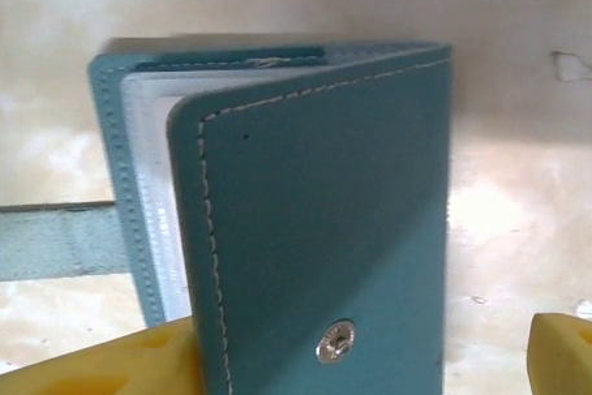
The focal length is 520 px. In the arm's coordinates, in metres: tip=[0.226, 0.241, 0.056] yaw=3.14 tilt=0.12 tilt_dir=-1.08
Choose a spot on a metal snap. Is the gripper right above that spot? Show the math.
Metal snap: pixel (334, 342)
Going straight down, the gripper lands at: (381, 288)
Offset right in the picture ≈ -0.009 m
Offset up in the picture ≈ -0.007 m
Picture right, in the arm's axes = (cos(yaw), sin(yaw)) = (cos(3.14), sin(3.14)) = (-1.000, 0.002)
Picture up, in the arm's axes = (-sin(yaw), cos(yaw)) = (-0.002, -1.000)
Move = offset right * picture right + offset up * picture up = -0.009 * (-1.000, 0.002) + (-0.007) * (-0.002, -1.000) = (0.009, 0.007) m
Goal = tip + move = (0.226, 0.241) + (0.009, 0.007) = (0.235, 0.248) m
Length of the move = sqrt(0.009^2 + 0.007^2) = 0.011 m
Lined up (within 0.02 m)? 0.011 < 0.02, so yes
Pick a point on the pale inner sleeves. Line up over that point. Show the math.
Pale inner sleeves: pixel (146, 166)
Going straight down, the gripper lands at: (381, 288)
Offset right in the picture ≈ -0.058 m
Offset up in the picture ≈ 0.018 m
Picture right, in the arm's axes = (cos(yaw), sin(yaw)) = (cos(3.14), sin(3.14)) = (-1.000, 0.002)
Picture up, in the arm's axes = (-sin(yaw), cos(yaw)) = (-0.002, -1.000)
Move = offset right * picture right + offset up * picture up = -0.058 * (-1.000, 0.002) + 0.018 * (-0.002, -1.000) = (0.058, -0.018) m
Goal = tip + move = (0.226, 0.241) + (0.058, -0.018) = (0.284, 0.223) m
Length of the move = sqrt(0.058^2 + (-0.018)^2) = 0.061 m
Lined up already (within 0.02 m)? 0.061 >= 0.02, so no
